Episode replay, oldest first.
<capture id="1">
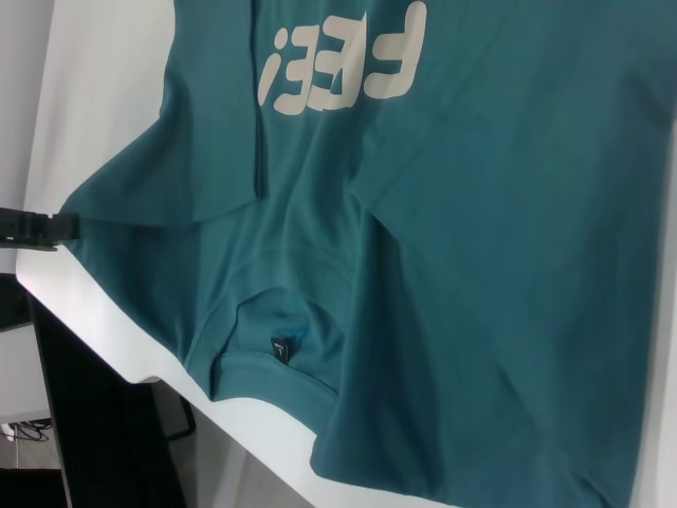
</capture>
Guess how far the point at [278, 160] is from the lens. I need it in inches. Roughly 16.5 inches.
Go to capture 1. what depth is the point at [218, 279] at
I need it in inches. Around 18.4 inches.
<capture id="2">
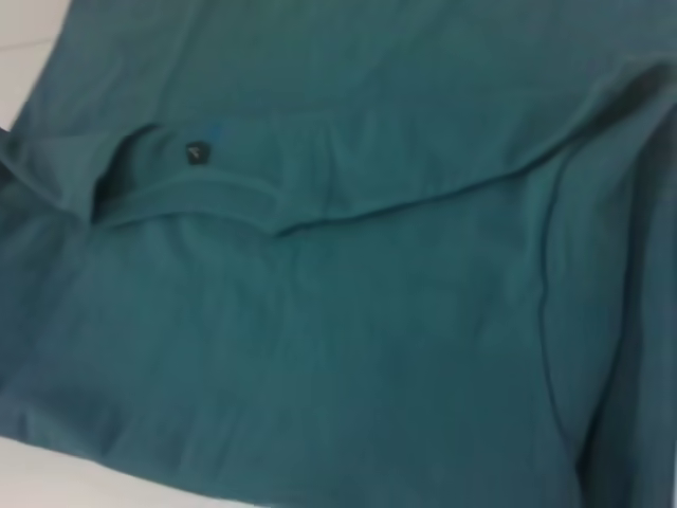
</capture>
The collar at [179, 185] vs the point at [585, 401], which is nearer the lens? The point at [585, 401] is closer.
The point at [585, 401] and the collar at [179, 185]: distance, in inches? Best guess: 10.9 inches.
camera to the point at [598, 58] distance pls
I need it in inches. Approximately 12.2 inches.
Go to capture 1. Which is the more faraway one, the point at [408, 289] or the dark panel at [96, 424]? The dark panel at [96, 424] sits farther back.
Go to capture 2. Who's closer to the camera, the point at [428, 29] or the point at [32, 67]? That's the point at [428, 29].
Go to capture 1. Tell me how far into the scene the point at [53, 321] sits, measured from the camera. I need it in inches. 31.7 inches from the camera.
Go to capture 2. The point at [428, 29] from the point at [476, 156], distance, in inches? About 4.0 inches.
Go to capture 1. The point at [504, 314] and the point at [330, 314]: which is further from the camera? The point at [330, 314] is deeper.
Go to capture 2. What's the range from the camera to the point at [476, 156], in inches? 12.3 inches.
